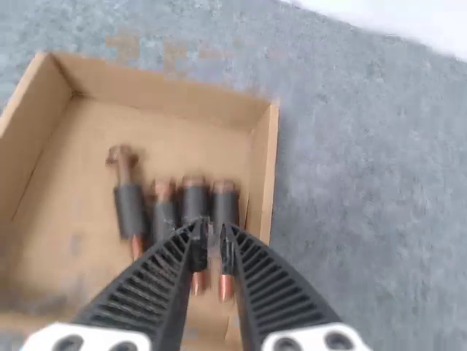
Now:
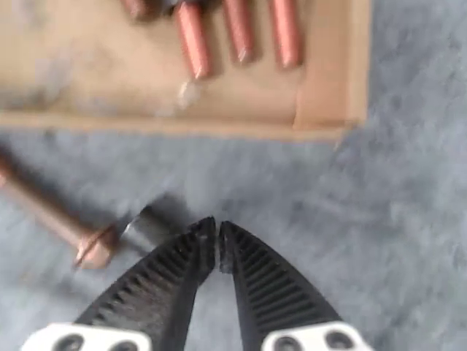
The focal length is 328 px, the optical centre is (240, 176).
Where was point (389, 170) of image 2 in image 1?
hidden
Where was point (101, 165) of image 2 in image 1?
hidden
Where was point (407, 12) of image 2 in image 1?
[310, 224]
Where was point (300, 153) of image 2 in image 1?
hidden
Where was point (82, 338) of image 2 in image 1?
on the gripper
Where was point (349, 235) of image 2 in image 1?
out of view
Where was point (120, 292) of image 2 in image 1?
on the gripper
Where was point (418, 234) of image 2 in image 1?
out of view
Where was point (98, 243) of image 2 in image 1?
out of view
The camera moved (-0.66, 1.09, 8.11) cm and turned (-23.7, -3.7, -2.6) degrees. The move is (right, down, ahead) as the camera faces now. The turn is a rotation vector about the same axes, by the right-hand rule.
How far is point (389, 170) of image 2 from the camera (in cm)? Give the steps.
Match in image 1: hidden, so can't triangulate
Depth by eye ≈ 13.9 cm
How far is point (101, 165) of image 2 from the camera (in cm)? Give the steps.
Match in image 1: hidden, so can't triangulate
Depth by eye ≈ 12.8 cm
